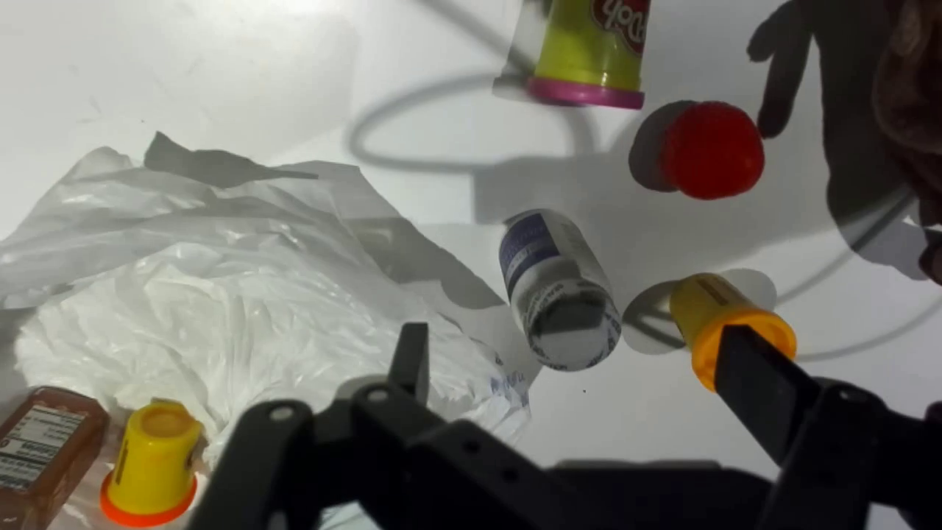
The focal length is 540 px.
In terms of width, is the bottle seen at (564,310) larger than 81 mm?
=> no
Is the bottle down or up from the yellow cup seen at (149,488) as it appears in the image?
=> up
State whether the bottle lies to the right or left of the yellow cup as seen in the image.
=> right
